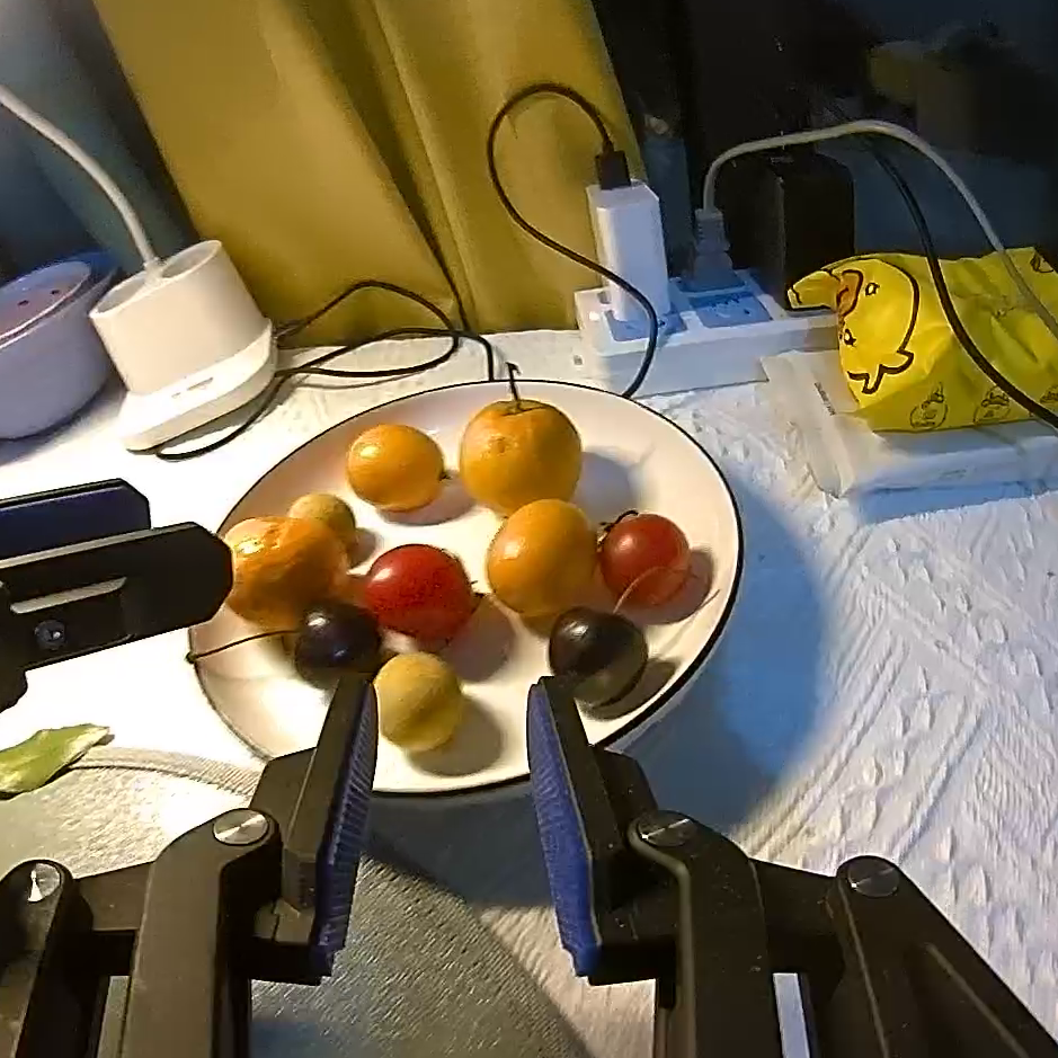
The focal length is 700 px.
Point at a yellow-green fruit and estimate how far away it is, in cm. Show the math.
Location: (418, 691)
Opposite edges: (414, 651), (426, 751)
Size in pixels = √((426 − 414)² + (751 − 651)²) = 101 px
Real size ≈ 2.7 cm
Depth = focal length × real size / size in pixels = 700 × 2.7 / 101 = 18.7 cm
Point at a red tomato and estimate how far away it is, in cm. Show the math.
Location: (418, 588)
Opposite edges: (369, 570), (471, 611)
Size in pixels = √((471 − 369)² + (611 − 570)²) = 110 px
Real size ≈ 3.3 cm
Depth = focal length × real size / size in pixels = 700 × 3.3 / 110 = 21.0 cm
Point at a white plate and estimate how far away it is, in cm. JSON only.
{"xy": [643, 462], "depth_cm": 24.2}
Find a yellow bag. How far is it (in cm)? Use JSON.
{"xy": [907, 370], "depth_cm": 20.3}
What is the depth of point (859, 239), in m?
0.264
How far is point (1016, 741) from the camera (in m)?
0.141
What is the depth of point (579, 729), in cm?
10.3
